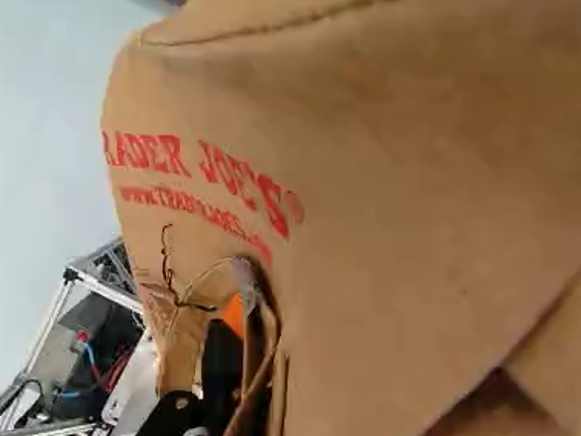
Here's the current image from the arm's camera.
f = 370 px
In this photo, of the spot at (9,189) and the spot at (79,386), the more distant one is the spot at (9,189).
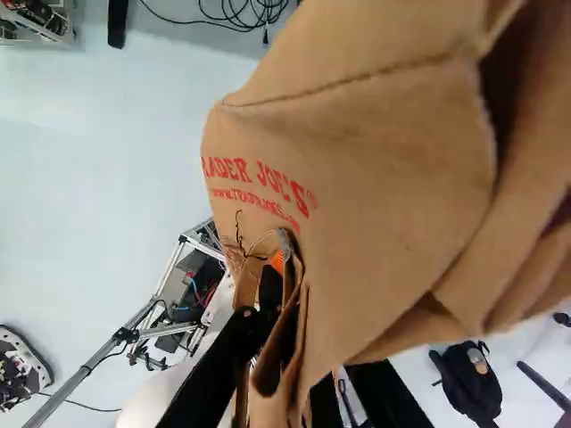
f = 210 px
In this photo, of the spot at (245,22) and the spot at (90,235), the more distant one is the spot at (90,235).
